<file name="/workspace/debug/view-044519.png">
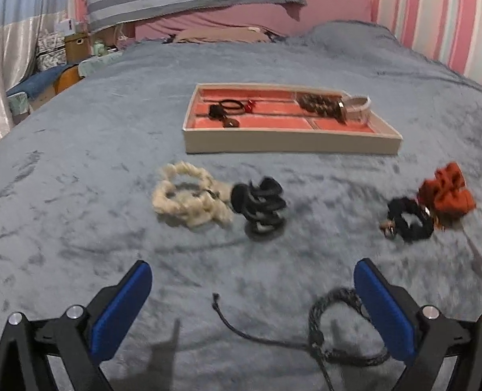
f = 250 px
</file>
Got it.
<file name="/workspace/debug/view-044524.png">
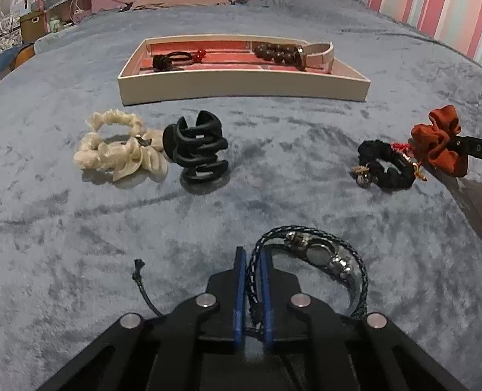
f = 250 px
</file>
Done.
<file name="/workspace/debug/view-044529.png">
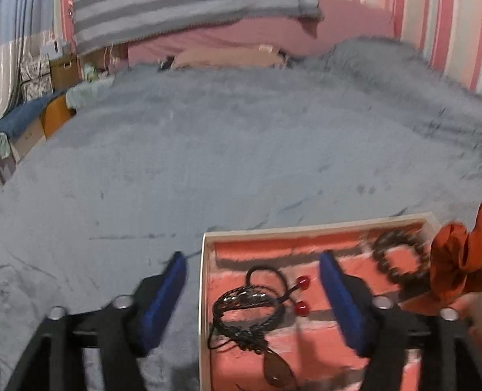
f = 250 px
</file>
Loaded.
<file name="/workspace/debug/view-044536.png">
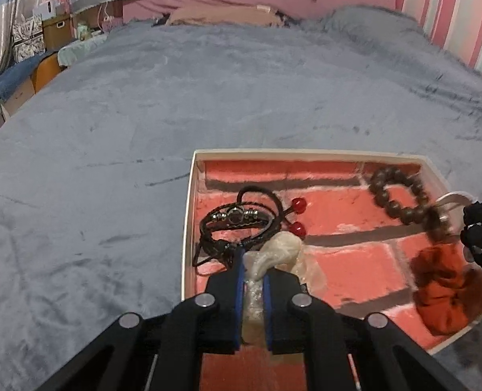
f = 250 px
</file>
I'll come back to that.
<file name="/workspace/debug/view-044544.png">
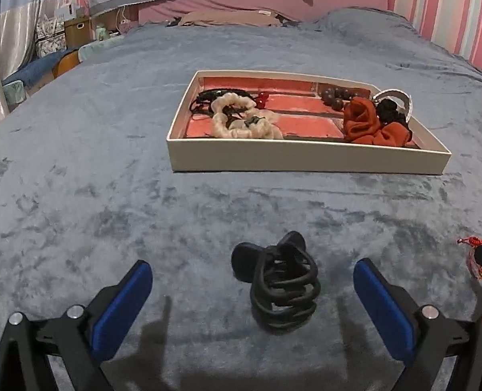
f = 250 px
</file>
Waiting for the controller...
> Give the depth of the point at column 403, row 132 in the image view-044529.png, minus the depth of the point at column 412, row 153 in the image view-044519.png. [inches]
10.0 inches
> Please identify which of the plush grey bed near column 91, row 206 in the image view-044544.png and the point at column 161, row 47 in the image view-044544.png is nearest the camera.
the plush grey bed near column 91, row 206 in the image view-044544.png
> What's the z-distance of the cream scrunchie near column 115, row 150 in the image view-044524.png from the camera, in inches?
6.3 inches
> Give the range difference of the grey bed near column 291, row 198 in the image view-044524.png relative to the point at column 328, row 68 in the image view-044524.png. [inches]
-8.0 inches
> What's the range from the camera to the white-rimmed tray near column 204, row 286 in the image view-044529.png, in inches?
9.0 inches
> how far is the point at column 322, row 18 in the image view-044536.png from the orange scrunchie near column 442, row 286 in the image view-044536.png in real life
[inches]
65.1 inches
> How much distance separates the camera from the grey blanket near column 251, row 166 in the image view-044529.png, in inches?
17.6 inches
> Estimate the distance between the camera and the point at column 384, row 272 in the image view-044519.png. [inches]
7.3 inches
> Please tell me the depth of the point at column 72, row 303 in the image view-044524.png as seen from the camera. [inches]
4.1 inches
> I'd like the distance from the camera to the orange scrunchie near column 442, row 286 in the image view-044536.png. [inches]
5.9 inches
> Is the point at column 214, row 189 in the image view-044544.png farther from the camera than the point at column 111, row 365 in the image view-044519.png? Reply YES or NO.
YES
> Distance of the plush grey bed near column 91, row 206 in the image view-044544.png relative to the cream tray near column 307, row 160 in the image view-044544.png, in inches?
8.0 inches
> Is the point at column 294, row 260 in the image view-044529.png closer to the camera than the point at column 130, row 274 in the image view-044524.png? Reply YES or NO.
NO
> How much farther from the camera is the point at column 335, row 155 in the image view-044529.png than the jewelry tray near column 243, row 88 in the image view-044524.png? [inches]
8.5 inches
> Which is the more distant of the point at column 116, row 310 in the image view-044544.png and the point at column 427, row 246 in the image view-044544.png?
the point at column 427, row 246 in the image view-044544.png
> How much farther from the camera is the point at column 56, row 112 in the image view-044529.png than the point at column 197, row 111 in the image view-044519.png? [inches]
32.7 inches
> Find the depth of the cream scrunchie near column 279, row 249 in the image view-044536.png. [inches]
4.6 inches
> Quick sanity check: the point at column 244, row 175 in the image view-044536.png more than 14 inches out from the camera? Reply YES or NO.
NO
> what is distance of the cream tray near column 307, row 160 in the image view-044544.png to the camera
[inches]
8.7 inches
